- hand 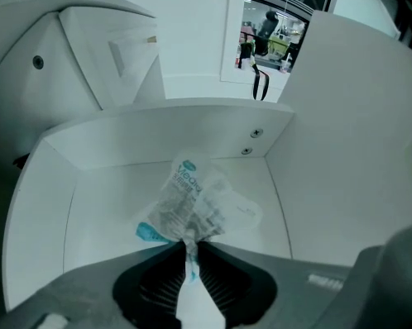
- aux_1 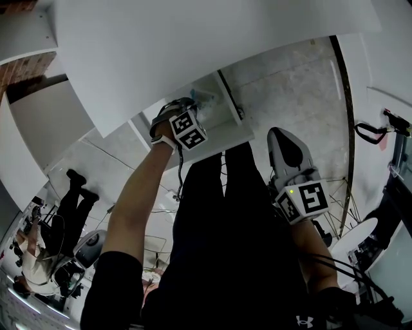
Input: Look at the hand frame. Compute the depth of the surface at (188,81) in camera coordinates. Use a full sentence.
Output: In camera coordinates, the surface at (188,81) has a depth of 91.3 centimeters.
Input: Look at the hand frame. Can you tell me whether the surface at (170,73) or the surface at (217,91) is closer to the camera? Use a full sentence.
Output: Out of the surface at (170,73) and the surface at (217,91), closest to the camera is the surface at (170,73).
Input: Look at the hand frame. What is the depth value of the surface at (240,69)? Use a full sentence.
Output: The surface at (240,69) lies at roughly 88.6 centimeters from the camera.
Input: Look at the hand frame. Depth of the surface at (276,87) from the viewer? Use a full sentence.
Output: The camera sees the surface at (276,87) at a depth of 107.6 centimeters.
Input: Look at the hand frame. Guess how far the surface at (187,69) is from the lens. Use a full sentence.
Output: Measured from the camera, the surface at (187,69) is 83.2 centimeters away.
